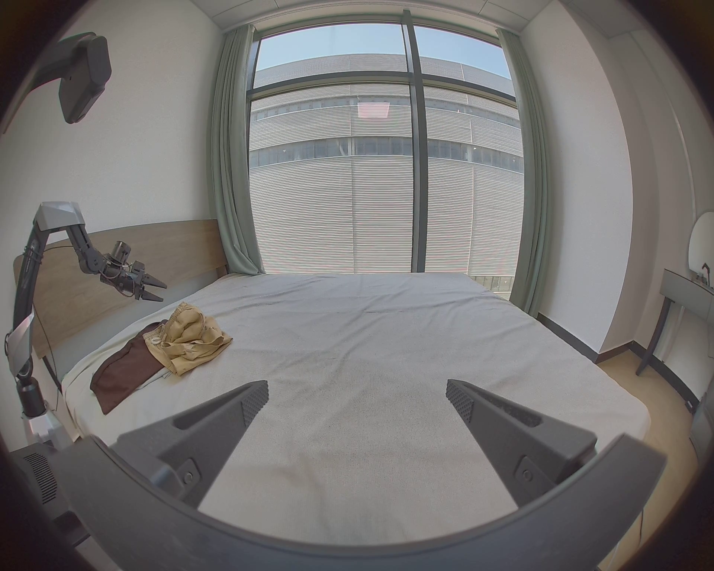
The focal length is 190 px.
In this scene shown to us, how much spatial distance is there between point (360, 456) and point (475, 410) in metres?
0.311

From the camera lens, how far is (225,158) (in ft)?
3.731

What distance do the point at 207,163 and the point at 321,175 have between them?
98.4cm

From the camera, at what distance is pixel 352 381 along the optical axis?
44.0 centimetres

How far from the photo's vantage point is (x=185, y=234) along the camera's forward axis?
101.6cm

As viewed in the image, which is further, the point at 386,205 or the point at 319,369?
the point at 386,205

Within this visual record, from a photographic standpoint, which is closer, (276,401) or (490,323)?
(276,401)

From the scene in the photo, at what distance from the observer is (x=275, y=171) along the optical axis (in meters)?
1.344

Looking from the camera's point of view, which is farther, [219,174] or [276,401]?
[219,174]

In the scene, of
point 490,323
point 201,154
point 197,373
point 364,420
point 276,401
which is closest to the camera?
point 364,420

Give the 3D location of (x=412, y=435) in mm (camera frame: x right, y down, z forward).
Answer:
(105, 277, 294)

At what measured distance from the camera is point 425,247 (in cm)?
140.4

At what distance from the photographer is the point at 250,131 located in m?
1.237

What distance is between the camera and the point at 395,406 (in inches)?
14.32

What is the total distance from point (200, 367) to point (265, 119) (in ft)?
6.046

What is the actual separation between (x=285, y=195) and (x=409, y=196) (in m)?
0.986

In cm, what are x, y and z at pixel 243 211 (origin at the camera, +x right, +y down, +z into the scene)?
(-87.0, -57.0, 130.0)

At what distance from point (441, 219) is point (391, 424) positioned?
4.642 feet

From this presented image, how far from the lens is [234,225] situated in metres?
1.304

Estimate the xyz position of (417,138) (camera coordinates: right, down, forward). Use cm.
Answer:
(45.4, -110.6, 119.1)

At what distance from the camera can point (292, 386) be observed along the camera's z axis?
1.398 feet

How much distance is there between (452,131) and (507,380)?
1.675m

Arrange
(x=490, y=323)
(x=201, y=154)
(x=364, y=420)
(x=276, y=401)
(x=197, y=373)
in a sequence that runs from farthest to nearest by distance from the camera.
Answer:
1. (x=201, y=154)
2. (x=490, y=323)
3. (x=197, y=373)
4. (x=276, y=401)
5. (x=364, y=420)
